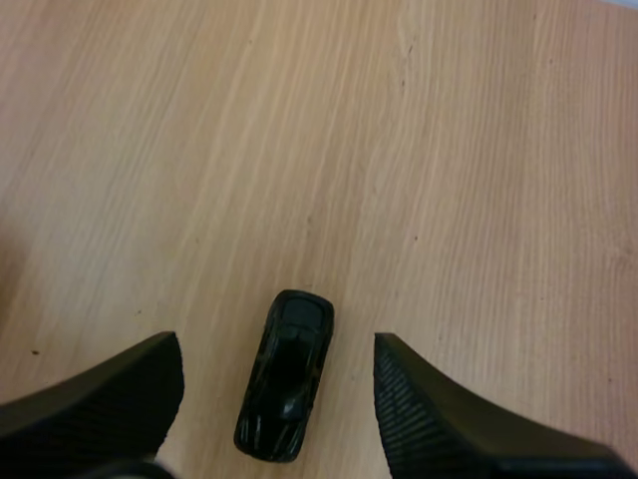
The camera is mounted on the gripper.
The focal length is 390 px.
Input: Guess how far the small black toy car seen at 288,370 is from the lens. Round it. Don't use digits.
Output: Fifteen centimetres
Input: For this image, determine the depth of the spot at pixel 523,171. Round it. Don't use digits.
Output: Twenty-one centimetres
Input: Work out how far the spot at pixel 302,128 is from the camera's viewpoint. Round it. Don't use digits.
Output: Twenty centimetres
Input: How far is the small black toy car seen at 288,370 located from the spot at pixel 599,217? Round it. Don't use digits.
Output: Eighteen centimetres
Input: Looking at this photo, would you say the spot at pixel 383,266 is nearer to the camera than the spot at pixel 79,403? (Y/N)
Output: N
